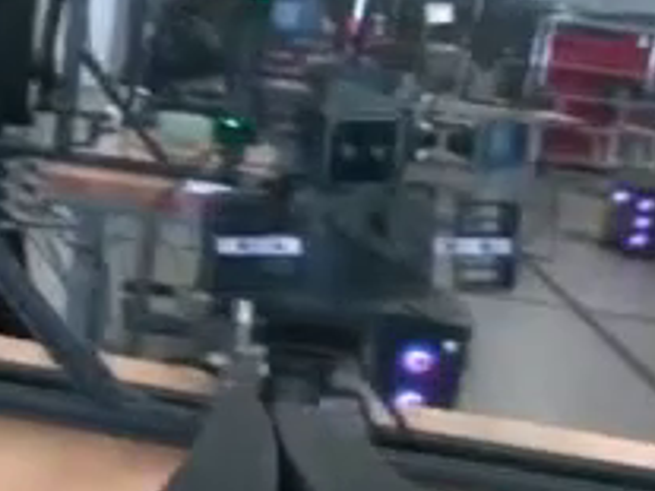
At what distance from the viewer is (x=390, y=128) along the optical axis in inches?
24.56

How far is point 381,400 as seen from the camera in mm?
794

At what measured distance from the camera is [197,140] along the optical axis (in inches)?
86.81

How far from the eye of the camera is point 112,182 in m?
1.794

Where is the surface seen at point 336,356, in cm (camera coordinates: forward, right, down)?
(73.9, 0.4, 7.9)

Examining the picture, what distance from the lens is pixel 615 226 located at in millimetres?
4413

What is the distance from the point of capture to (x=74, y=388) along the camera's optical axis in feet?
2.568

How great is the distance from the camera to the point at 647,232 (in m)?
4.417

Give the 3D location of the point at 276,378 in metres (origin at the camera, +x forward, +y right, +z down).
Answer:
(0.736, -0.038, 0.095)

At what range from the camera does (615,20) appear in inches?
169.50

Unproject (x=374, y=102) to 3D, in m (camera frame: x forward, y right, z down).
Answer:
(0.630, 0.025, -0.084)

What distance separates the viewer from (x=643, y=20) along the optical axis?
430.8 centimetres
